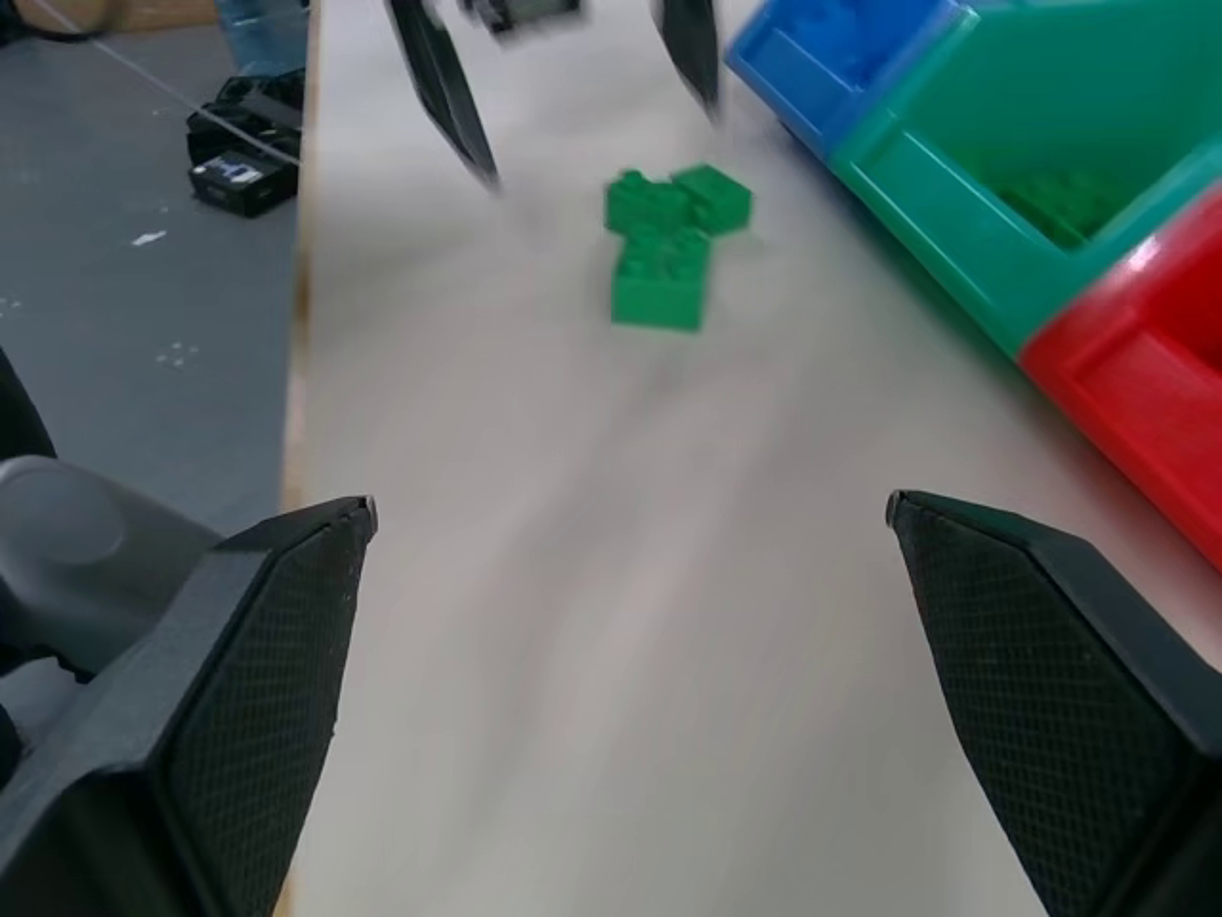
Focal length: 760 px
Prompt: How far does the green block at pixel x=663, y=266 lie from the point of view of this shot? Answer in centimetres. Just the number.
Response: 25.5

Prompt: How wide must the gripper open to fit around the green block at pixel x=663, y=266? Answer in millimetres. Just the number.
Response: 30

